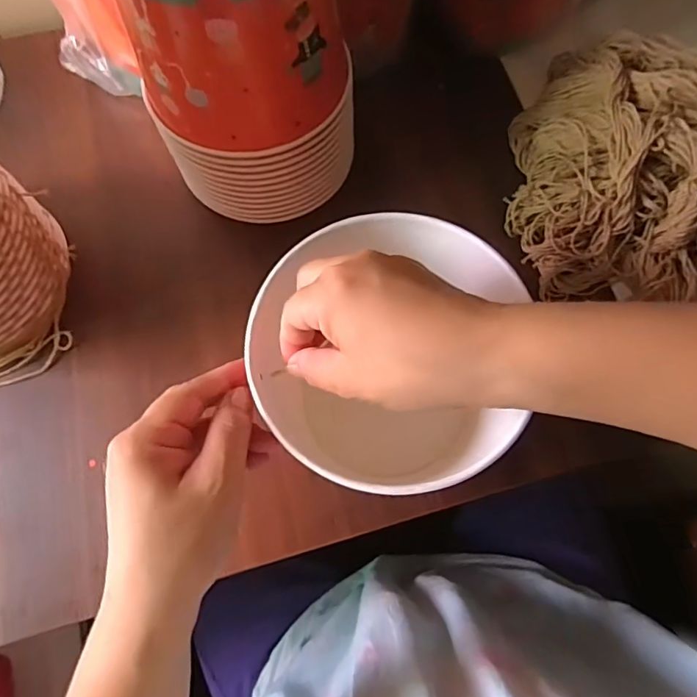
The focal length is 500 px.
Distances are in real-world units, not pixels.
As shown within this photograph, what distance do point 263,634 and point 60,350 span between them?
1.237 ft

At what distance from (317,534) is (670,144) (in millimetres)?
393

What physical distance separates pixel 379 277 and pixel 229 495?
0.126 meters

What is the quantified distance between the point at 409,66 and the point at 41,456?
47.4 centimetres

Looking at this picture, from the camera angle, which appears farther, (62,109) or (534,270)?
(62,109)

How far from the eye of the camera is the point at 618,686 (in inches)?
12.68

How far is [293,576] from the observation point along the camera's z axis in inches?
24.19

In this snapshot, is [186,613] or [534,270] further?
[534,270]

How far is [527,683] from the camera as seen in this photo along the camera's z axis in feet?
0.945

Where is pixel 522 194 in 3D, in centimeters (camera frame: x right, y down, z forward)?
(15.0, -13.2, 42.1)

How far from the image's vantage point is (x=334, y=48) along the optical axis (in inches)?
13.94

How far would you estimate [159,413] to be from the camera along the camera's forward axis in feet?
0.821

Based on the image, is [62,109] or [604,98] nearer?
[604,98]

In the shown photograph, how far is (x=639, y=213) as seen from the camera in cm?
39.0

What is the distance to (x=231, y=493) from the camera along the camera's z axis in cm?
24.5

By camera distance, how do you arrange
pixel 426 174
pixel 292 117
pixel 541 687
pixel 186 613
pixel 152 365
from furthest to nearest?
pixel 426 174, pixel 152 365, pixel 292 117, pixel 541 687, pixel 186 613

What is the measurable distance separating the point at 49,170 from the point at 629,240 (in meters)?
0.531

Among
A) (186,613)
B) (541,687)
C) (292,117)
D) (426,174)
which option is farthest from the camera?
(426,174)

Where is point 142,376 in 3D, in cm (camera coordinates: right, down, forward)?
(-16.8, 2.3, 41.8)

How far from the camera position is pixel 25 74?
519 mm

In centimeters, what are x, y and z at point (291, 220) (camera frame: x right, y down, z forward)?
(-5.1, -11.7, 45.9)

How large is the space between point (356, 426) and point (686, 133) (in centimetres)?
33.3

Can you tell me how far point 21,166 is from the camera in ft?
1.599
